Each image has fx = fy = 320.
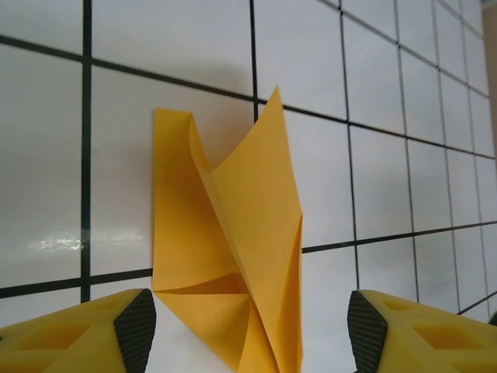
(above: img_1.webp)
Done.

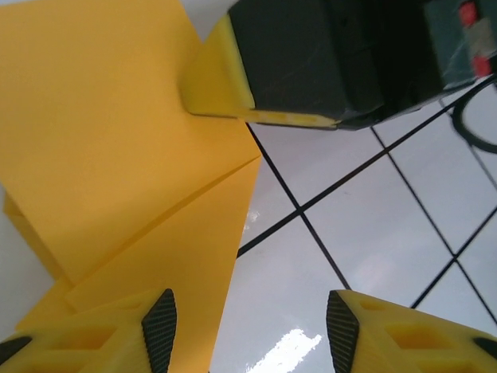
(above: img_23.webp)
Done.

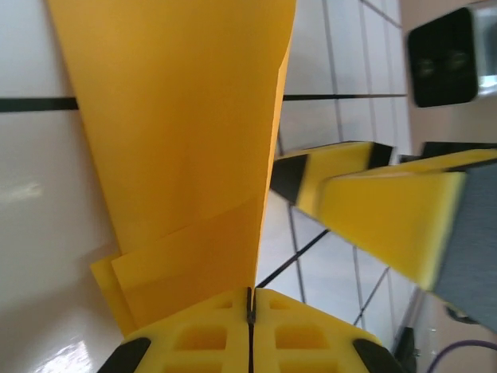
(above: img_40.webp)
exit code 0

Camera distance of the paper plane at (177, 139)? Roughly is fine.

Somewhere near 11 cm.

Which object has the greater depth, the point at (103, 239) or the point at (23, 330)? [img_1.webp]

The point at (103, 239), it's more distant.

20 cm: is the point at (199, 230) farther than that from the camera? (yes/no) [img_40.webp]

no

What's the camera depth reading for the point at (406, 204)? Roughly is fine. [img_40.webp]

That's 9 cm.

